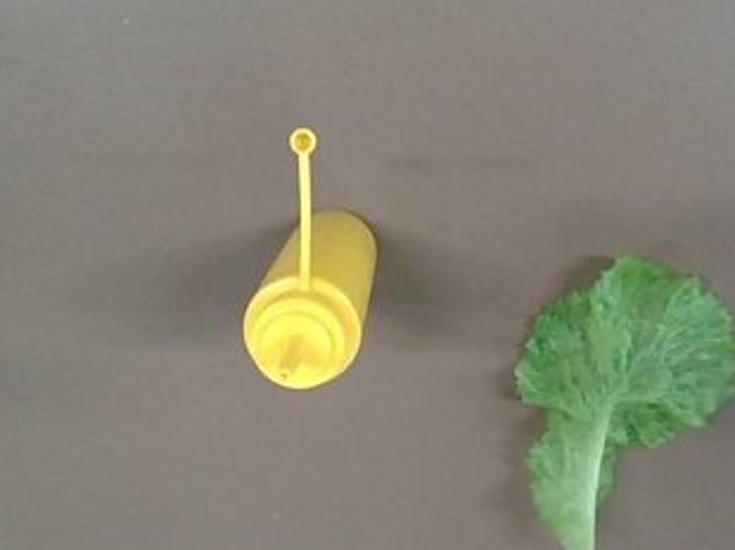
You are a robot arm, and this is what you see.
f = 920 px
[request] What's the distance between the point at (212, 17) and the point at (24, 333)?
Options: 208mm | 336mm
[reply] 208mm
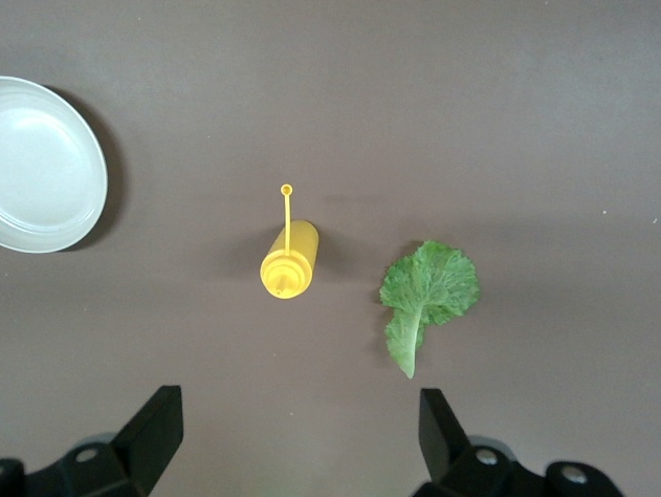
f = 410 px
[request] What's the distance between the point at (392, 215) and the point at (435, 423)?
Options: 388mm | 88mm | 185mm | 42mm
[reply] 388mm
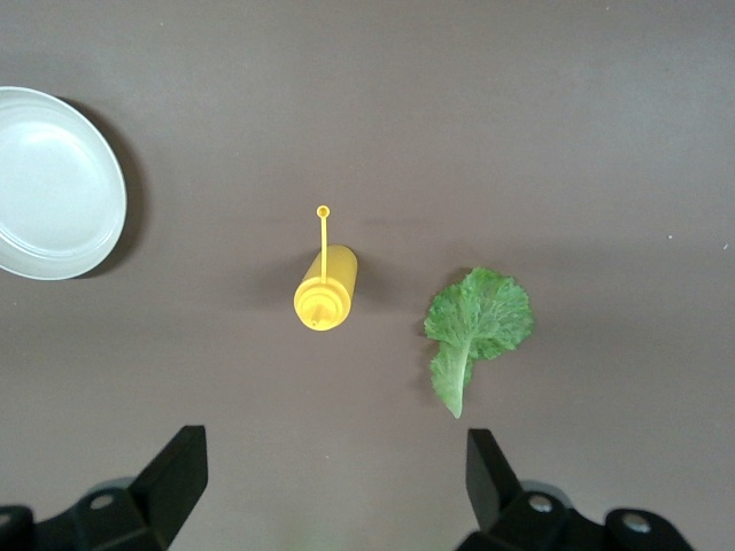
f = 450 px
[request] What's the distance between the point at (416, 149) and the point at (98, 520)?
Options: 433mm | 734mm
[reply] 433mm
